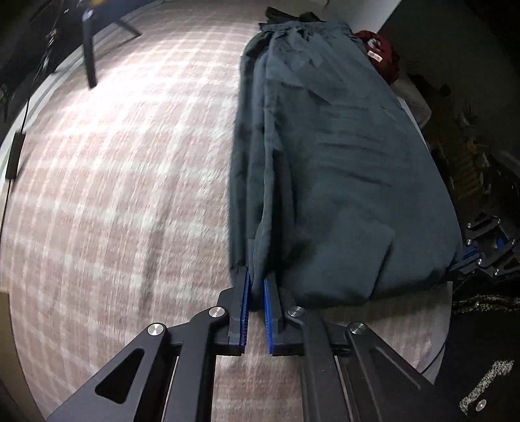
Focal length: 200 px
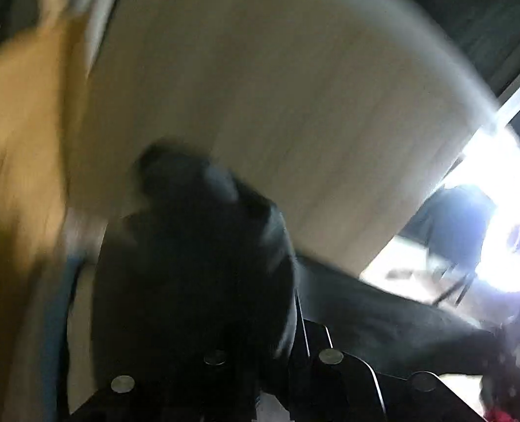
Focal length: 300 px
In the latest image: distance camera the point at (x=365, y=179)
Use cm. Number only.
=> 48.4
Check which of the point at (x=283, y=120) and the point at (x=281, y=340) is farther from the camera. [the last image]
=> point at (x=283, y=120)
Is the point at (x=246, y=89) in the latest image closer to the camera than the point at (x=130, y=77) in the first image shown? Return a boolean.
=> false
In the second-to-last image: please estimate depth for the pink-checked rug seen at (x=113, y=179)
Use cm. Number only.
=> 17.0
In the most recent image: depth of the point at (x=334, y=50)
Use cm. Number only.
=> 33.3
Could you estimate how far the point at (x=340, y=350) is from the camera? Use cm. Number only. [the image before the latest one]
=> 6.1
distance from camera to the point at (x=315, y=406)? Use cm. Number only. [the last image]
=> 6.7
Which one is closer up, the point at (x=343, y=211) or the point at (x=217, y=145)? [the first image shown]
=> point at (x=343, y=211)
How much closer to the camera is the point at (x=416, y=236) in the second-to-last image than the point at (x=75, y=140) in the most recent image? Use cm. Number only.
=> 22.7
